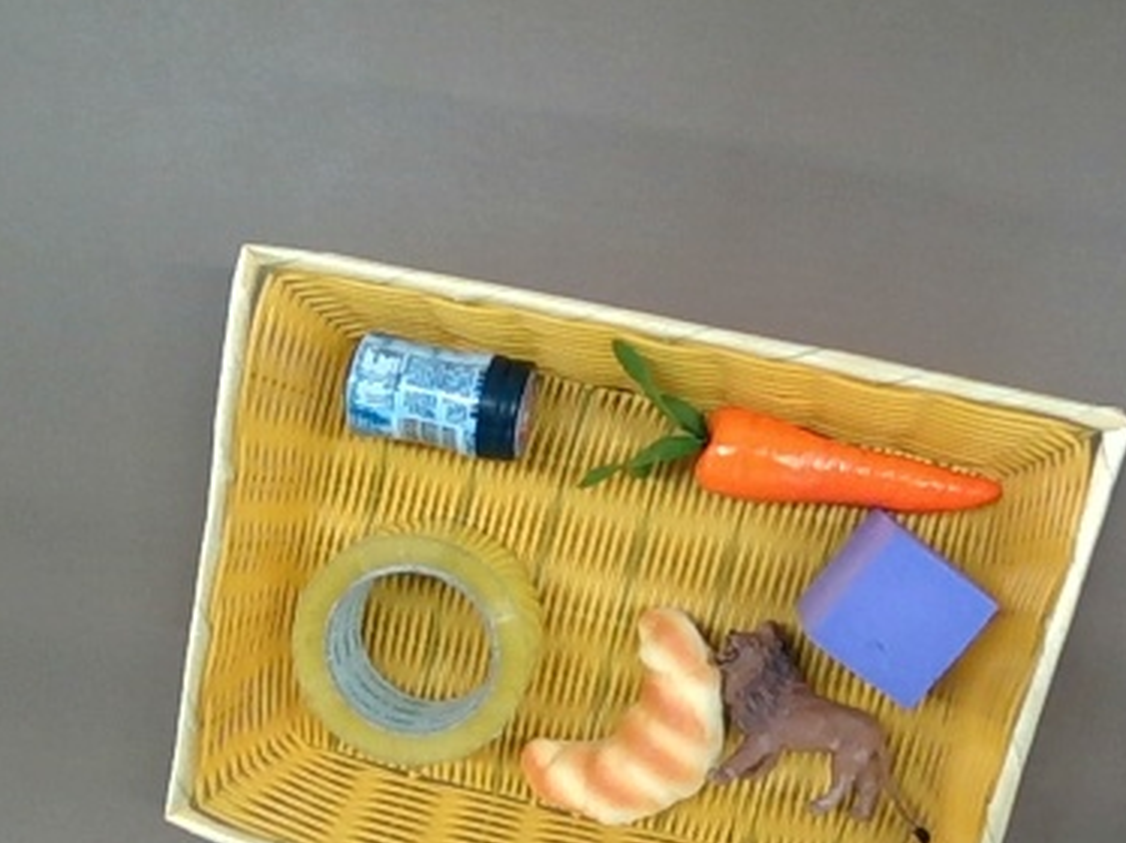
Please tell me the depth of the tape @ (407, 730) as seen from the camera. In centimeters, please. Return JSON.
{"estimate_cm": 55.2}
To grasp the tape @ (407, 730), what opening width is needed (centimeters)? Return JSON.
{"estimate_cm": 11.6}
